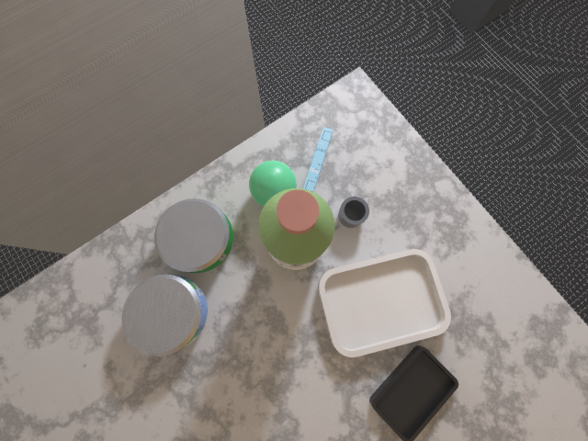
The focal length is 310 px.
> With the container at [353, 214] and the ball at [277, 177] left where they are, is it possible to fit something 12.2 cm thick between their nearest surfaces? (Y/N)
N
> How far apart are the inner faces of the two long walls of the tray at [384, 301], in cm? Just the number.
8.6
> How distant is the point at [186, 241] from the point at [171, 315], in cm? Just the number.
8.1
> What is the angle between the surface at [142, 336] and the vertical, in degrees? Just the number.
90
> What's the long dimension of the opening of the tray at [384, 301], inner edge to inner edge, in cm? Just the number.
12.5
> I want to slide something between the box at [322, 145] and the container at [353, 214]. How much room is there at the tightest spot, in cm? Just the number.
3.6
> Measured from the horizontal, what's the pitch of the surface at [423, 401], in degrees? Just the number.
0
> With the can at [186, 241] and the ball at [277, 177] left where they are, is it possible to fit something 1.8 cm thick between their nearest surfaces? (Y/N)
Y
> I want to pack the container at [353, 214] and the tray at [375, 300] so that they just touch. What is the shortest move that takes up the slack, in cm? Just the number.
4.2
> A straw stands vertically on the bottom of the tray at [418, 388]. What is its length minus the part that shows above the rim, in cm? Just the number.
0.8
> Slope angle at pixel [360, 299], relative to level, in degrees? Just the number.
0
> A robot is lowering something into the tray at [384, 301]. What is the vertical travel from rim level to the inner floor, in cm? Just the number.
1.1
